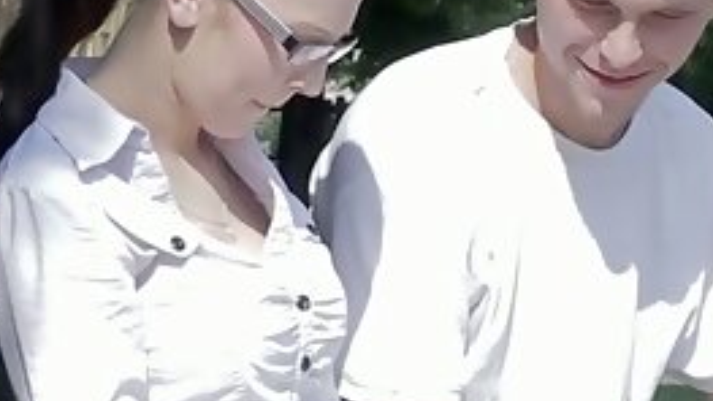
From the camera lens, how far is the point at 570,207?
350cm

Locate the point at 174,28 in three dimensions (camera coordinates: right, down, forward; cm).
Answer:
(-20, -19, 306)

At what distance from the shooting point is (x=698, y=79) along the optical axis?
113ft

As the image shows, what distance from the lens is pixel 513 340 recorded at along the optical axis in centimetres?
345

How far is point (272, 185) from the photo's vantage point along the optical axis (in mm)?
3222

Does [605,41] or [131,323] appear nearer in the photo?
[131,323]

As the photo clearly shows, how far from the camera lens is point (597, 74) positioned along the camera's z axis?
135 inches

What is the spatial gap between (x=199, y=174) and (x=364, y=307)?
0.95 ft

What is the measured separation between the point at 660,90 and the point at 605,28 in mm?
341

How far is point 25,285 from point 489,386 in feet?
2.67

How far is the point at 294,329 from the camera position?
3048mm

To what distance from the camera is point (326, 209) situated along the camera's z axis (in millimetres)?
3428

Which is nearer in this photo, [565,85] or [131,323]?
[131,323]

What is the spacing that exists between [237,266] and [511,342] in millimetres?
547

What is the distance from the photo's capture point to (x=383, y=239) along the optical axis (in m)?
3.32

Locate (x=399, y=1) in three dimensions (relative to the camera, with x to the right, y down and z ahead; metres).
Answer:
(0.31, -1.44, 19.79)

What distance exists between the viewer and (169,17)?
3055 millimetres

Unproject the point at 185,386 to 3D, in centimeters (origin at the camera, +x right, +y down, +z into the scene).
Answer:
(-18, 20, 292)

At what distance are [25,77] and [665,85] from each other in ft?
3.25

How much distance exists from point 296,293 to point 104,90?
1.05ft
